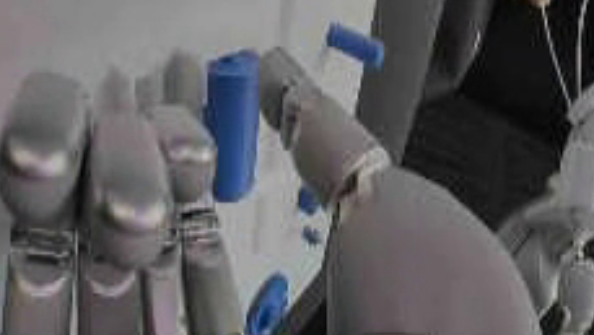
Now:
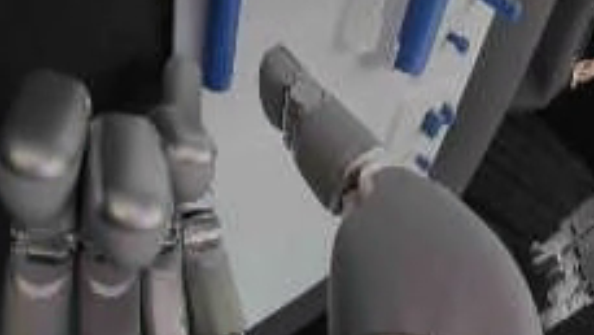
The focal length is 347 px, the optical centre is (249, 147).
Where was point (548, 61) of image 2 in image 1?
[451, 46]
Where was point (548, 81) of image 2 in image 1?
[456, 62]
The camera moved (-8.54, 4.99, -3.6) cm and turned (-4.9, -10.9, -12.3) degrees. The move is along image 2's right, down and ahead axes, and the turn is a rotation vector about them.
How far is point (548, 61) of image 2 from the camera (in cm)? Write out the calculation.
In image 1: (451, 46)
Lens distortion: too large to triangulate
Depth ≈ 104.2 cm
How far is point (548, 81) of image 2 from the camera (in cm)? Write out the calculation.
In image 1: (456, 62)
Lens distortion: too large to triangulate
Depth ≈ 107.4 cm
